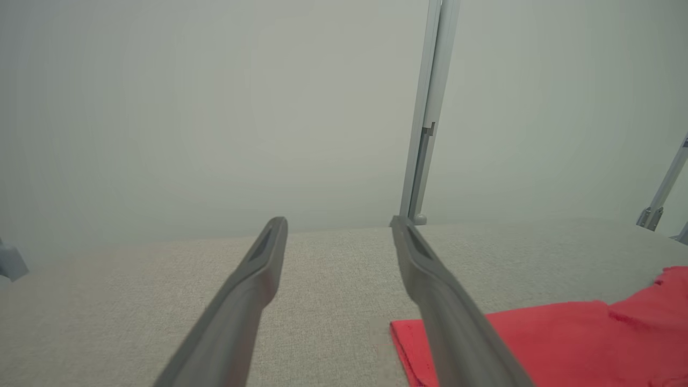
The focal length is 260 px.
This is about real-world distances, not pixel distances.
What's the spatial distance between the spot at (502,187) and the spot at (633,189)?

51.5 centimeters

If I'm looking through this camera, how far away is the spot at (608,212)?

84.6 centimeters

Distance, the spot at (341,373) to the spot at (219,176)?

48.3 centimeters

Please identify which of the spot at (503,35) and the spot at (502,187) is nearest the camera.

the spot at (503,35)

